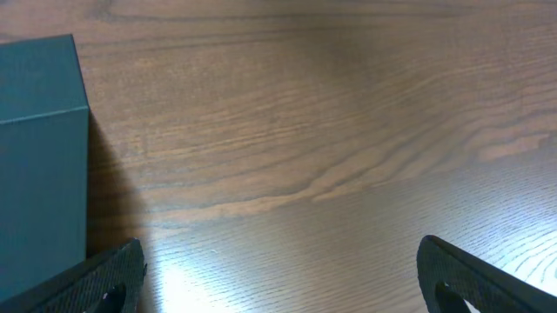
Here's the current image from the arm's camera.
point (191, 87) compared to point (124, 298), nearer: Point (124, 298).
depth at point (530, 24): 15.1 inches.
measured distance point (530, 24) to point (529, 103): 4.3 inches.
camera depth of point (529, 103): 15.0 inches.
point (93, 192) → point (191, 87) length: 5.9 inches.
range delta point (93, 192) minus point (21, 216): 2.1 inches.
point (51, 59) z distance from camera: 11.2 inches.
